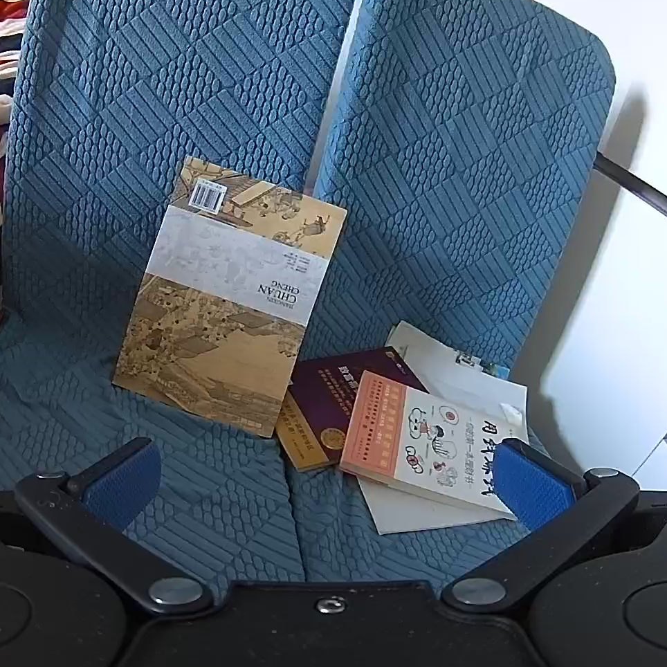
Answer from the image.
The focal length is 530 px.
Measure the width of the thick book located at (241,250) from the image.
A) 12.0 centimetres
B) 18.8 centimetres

B

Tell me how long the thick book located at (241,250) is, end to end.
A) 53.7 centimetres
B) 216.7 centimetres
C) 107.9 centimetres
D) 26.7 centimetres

D

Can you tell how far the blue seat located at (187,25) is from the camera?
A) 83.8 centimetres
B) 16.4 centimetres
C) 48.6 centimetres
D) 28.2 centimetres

C

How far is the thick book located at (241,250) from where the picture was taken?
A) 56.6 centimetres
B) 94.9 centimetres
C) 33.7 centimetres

A

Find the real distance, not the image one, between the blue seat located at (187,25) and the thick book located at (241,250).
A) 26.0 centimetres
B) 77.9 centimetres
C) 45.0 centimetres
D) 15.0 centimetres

A

